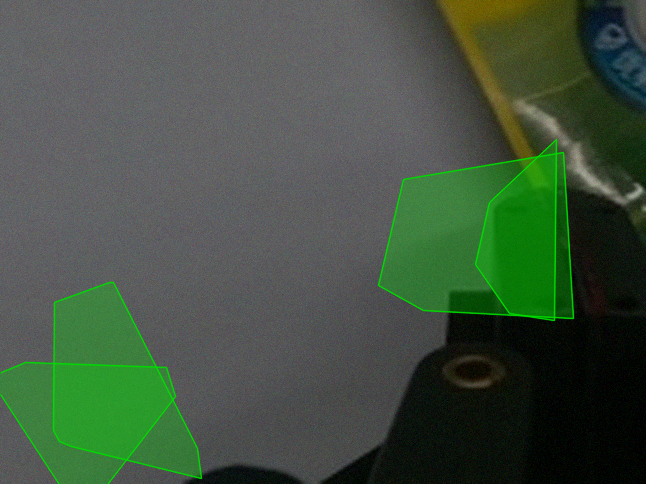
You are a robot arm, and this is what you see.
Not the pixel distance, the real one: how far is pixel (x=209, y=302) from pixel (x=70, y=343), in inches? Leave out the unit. 0.8
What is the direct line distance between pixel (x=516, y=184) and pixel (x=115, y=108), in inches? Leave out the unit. 2.8
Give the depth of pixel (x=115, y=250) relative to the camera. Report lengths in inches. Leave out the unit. 4.9
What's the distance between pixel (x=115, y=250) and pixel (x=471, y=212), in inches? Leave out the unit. 2.2
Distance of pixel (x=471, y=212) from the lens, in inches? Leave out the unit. 4.7
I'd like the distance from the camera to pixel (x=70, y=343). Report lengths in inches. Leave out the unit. 4.7
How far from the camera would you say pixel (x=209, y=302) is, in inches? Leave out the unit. 4.7
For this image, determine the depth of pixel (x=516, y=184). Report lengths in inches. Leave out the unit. 4.7
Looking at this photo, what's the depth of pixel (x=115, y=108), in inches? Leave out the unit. 5.5
